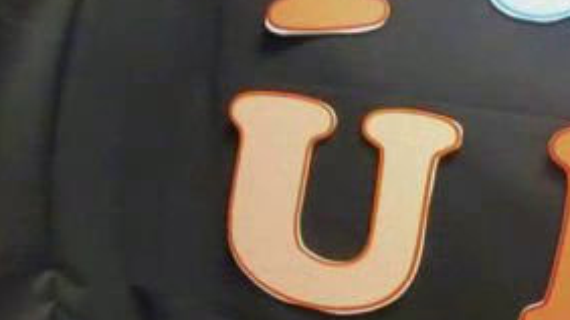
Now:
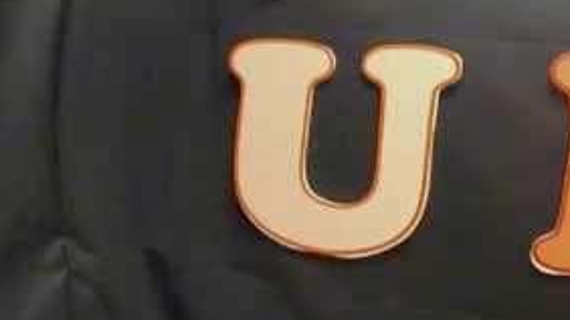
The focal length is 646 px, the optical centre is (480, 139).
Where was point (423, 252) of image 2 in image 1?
[412, 314]
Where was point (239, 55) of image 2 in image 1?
[239, 105]
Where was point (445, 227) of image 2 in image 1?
[435, 292]
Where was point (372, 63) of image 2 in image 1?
[373, 125]
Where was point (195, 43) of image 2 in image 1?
[195, 87]
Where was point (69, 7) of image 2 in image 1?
[73, 40]
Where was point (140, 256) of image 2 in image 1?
[128, 295]
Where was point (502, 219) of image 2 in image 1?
[491, 287]
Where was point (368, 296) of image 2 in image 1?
out of view
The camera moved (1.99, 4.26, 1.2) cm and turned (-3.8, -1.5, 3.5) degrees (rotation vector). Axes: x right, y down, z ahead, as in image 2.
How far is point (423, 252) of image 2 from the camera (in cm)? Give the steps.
In image 1: (412, 314)
Lens distortion: too large to triangulate
Depth by eye: about 83.7 cm
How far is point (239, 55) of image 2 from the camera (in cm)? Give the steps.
In image 1: (239, 105)
Lens distortion: too large to triangulate
Depth by eye: about 90.5 cm
